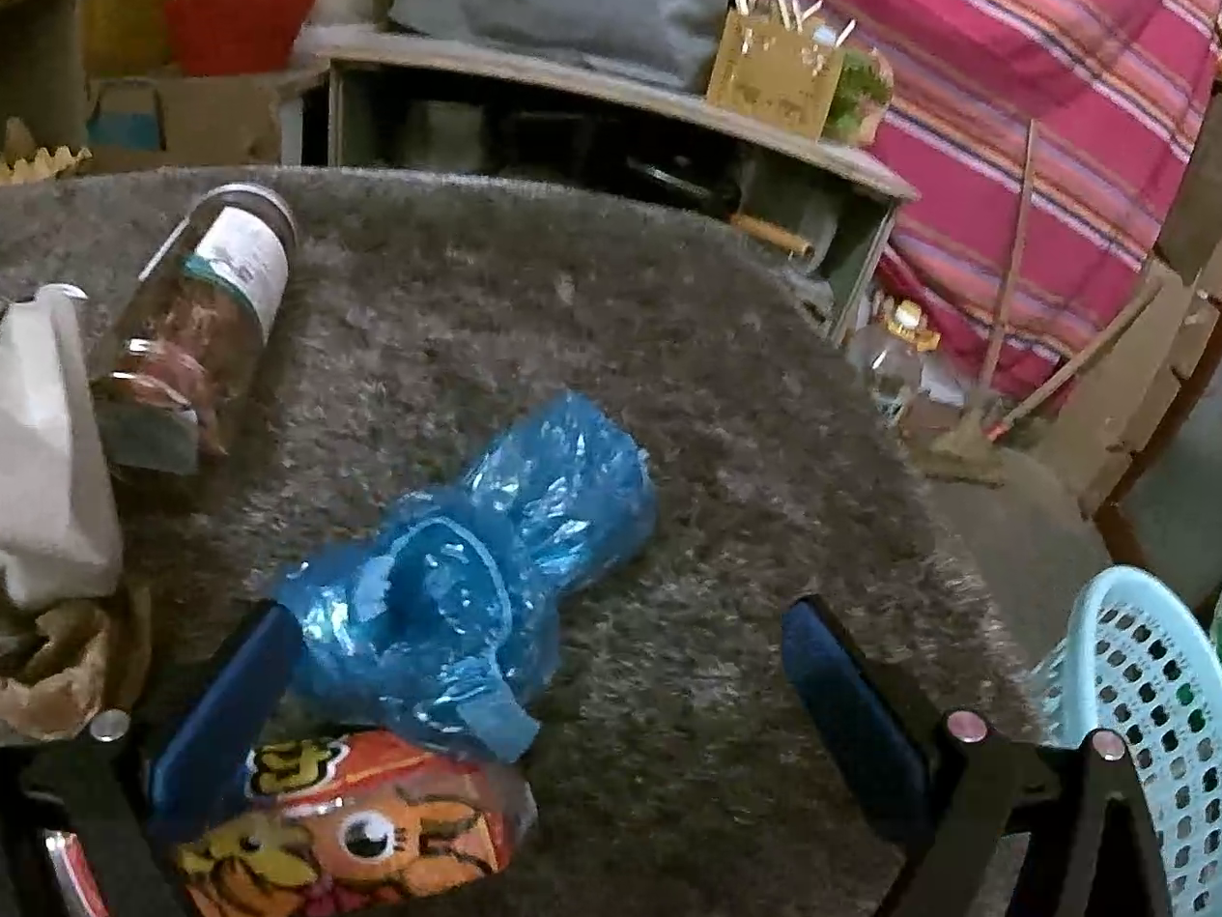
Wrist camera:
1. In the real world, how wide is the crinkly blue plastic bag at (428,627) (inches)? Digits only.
1.9
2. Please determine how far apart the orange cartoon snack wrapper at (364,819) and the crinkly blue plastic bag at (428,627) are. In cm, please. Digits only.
4.3
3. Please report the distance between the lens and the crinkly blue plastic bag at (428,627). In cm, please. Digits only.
10.7
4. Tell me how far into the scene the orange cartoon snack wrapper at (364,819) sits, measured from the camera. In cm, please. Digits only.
9.4
